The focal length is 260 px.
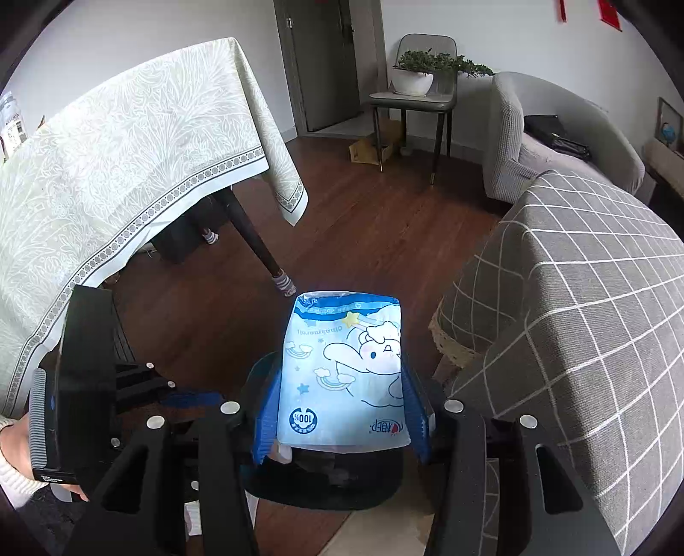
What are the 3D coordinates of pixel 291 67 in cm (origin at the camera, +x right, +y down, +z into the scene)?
(-40.1, -177.7, 153.3)

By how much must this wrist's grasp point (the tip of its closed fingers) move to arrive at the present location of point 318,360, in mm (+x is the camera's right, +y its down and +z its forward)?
(-11, -5, -16)

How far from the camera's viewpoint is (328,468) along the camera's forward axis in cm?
44.7

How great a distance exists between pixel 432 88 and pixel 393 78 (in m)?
0.23

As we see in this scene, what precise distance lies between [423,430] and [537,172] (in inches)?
41.30

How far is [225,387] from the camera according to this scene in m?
0.63

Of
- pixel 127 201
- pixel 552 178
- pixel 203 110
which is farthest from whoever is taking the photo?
pixel 203 110

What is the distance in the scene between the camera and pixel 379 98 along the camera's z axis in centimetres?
99.7

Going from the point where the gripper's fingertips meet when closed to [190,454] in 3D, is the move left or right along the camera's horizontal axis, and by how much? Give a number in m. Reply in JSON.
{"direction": "left", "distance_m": 0.052}

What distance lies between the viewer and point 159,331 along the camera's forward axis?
2.534 feet

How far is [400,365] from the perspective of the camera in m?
0.11

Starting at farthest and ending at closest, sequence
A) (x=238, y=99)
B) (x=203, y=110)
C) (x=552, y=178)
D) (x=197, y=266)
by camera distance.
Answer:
(x=197, y=266) > (x=238, y=99) > (x=203, y=110) > (x=552, y=178)

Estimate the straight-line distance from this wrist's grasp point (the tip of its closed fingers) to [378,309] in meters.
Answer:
0.03

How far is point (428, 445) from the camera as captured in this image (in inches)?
2.69

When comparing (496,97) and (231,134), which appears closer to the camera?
(231,134)

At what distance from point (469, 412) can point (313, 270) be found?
0.81 meters

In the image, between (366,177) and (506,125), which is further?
(366,177)

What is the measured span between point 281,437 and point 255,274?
85.2cm

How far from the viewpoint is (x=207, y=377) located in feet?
2.13

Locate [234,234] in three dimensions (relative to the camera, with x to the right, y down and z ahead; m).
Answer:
(-0.474, -0.240, 1.085)

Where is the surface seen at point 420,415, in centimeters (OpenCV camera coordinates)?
(2.7, 4.3, 7.9)

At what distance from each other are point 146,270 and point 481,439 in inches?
54.48

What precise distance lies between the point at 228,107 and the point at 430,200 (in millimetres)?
965

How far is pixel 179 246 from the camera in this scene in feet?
3.16

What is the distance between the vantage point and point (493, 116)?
73.0 centimetres

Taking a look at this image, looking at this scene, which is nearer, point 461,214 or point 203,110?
point 203,110

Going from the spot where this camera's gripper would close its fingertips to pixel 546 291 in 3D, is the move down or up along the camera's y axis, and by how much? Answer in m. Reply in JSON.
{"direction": "up", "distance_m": 0.035}
